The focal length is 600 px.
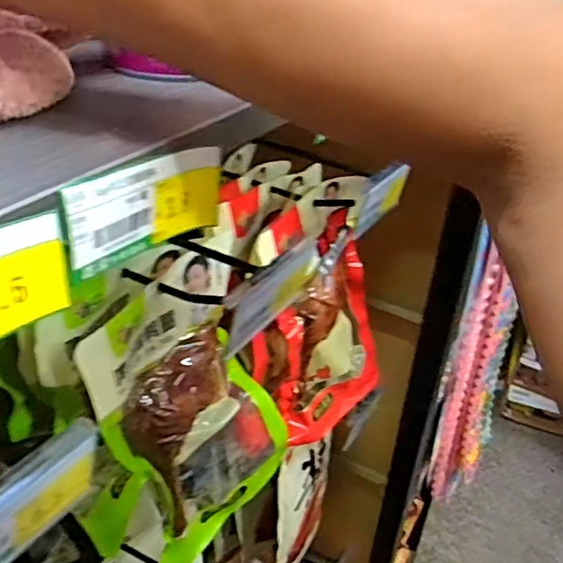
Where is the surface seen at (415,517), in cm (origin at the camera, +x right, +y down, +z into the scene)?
(28.1, 49.5, 121.5)

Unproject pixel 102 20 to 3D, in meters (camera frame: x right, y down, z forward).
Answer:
(-0.058, -0.085, 0.212)

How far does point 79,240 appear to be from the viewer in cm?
21.9

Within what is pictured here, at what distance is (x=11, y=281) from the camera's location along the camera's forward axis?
0.669 feet

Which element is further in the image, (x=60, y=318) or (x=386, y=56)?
(x=60, y=318)

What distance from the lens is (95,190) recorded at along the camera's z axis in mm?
217

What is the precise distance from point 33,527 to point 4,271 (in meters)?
0.105

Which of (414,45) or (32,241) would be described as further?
(32,241)

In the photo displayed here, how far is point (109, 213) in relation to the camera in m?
0.229

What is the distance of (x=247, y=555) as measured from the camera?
72.6 centimetres

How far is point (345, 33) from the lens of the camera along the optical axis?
0.597 ft

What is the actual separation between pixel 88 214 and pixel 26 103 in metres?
0.064

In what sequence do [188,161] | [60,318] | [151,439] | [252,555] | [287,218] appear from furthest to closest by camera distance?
[252,555] → [287,218] → [151,439] → [60,318] → [188,161]

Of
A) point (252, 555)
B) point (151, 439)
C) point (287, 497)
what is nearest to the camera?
point (151, 439)

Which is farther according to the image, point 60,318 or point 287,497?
point 287,497

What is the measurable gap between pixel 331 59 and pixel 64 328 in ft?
0.777

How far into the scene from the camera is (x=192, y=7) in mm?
196

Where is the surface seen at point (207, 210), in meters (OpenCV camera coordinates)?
(-0.032, -0.031, 0.278)

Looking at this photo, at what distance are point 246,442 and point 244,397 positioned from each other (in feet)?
0.125

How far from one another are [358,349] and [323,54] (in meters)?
0.451

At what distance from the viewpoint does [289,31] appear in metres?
0.187

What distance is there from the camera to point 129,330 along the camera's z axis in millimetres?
357

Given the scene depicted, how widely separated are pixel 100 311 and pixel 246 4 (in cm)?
23.5
